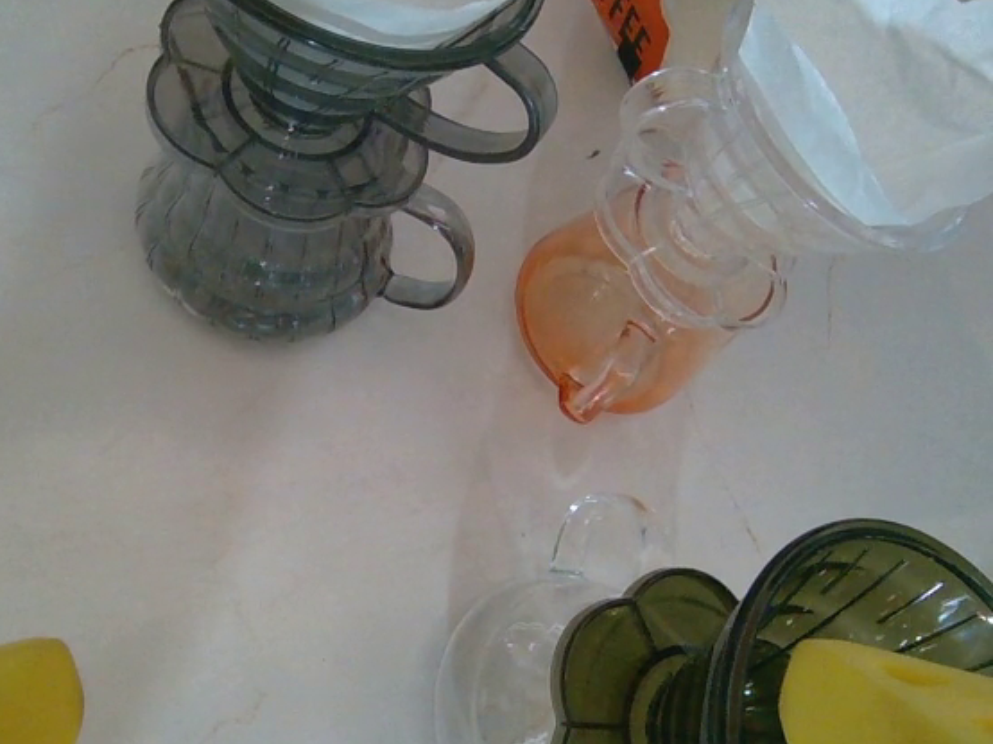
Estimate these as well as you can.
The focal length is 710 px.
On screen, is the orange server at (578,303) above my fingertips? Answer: Yes.
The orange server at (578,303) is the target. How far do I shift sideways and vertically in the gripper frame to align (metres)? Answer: It's 0.071 metres to the right and 0.026 metres down.
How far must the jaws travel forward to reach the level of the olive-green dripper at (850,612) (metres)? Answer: Close to 0.076 metres.
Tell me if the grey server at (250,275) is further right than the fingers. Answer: No
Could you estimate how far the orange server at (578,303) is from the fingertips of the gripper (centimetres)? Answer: 26.6 centimetres.
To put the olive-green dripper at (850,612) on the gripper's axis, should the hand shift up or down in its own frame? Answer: It's down in the gripper's frame.
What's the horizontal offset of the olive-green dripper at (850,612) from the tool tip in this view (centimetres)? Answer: It comes to 11.2 centimetres to the right.
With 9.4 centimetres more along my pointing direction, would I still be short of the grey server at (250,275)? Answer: Yes
